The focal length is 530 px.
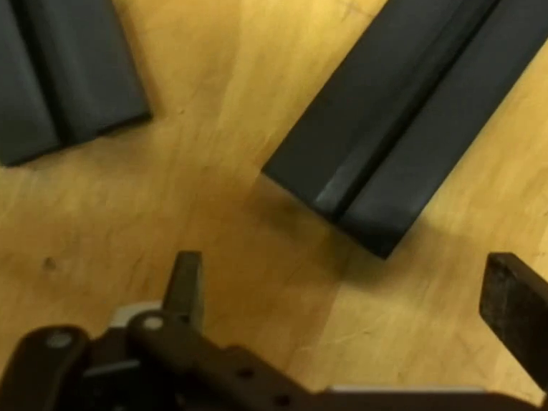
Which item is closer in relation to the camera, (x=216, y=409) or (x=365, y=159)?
(x=216, y=409)

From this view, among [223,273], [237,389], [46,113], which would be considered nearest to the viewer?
[237,389]

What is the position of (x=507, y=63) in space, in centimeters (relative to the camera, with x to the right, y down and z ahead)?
(9.7, -6.0, 22.5)

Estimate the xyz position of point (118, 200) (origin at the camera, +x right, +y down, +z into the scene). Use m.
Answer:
(-0.067, -0.002, 0.222)

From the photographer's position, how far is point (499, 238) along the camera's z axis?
0.237 m

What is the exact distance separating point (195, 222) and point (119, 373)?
118 mm

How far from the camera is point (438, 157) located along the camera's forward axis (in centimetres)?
22.2

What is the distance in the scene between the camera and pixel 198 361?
9.3 cm

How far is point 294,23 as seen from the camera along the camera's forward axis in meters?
0.228

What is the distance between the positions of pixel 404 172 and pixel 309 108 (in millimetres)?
47

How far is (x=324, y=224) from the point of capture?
9.05 inches

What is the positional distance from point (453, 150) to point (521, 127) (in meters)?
0.039

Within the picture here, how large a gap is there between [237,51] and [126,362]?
0.504 ft

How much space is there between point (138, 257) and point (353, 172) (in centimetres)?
9.8

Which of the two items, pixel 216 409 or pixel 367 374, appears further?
pixel 367 374

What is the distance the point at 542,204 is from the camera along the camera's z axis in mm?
239

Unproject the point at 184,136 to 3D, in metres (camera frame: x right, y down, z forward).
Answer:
(-0.039, -0.030, 0.224)

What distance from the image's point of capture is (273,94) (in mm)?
227

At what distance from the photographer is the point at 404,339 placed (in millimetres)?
234

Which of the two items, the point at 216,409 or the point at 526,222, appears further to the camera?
the point at 526,222

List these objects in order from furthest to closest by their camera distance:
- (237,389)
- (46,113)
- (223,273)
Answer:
1. (223,273)
2. (46,113)
3. (237,389)

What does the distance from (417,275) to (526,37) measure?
0.110 m

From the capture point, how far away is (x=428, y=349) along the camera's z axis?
235 millimetres
